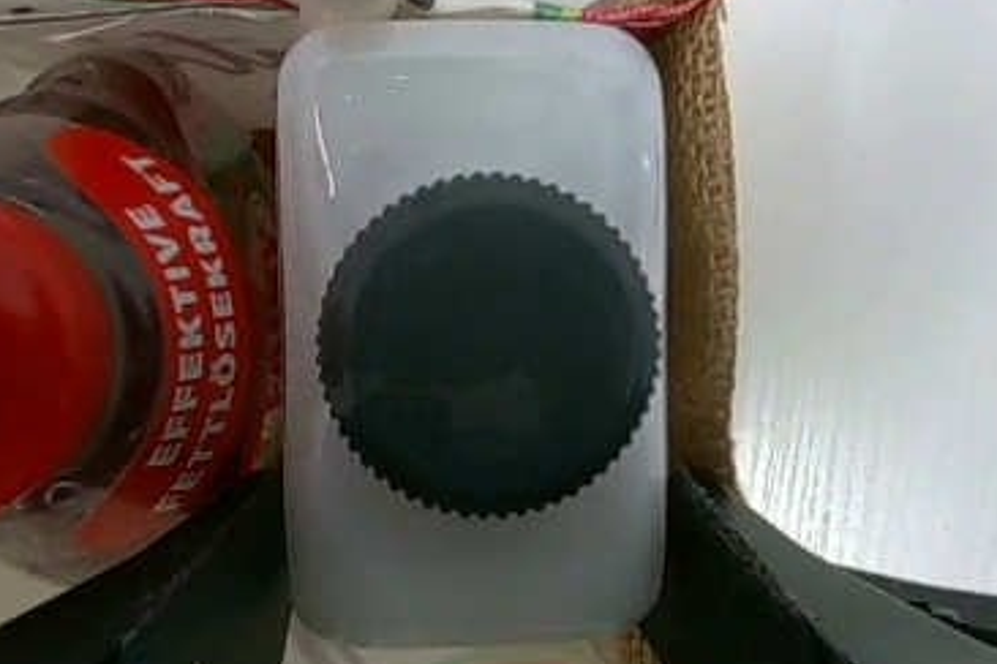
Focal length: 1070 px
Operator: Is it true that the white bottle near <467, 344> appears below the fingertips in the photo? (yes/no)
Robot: No.
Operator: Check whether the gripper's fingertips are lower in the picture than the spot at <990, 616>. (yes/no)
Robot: No.
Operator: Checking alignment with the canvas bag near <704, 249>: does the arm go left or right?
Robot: Right.
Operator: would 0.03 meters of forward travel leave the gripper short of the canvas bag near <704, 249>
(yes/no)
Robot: No.
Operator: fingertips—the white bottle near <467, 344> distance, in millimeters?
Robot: 49 millimeters.
